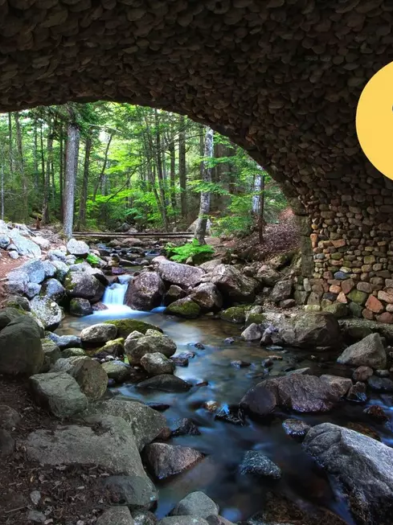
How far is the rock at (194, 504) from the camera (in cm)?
274.4
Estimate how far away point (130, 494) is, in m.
2.602
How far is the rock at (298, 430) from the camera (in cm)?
408.2
